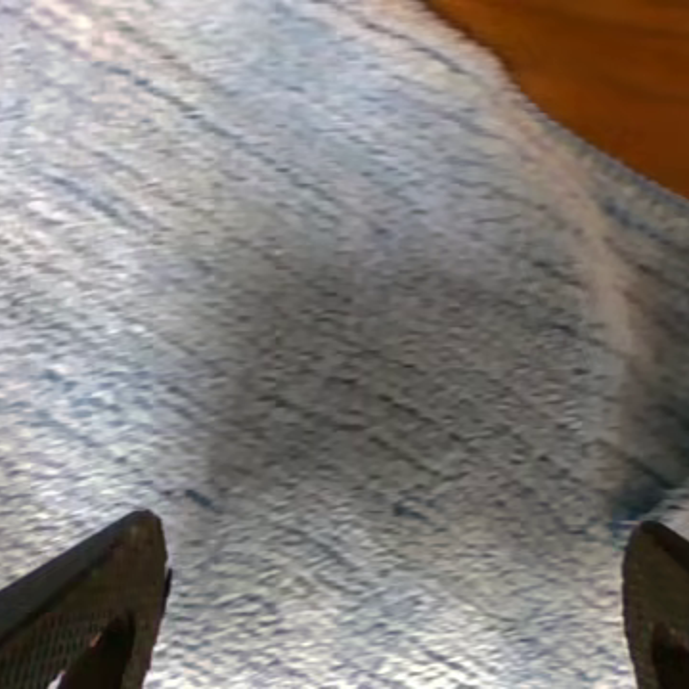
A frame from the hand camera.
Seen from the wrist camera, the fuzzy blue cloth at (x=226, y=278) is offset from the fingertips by 3.1 cm left.
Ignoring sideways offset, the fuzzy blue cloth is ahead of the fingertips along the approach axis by 3.9 cm.
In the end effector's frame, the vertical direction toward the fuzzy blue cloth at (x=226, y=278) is up.
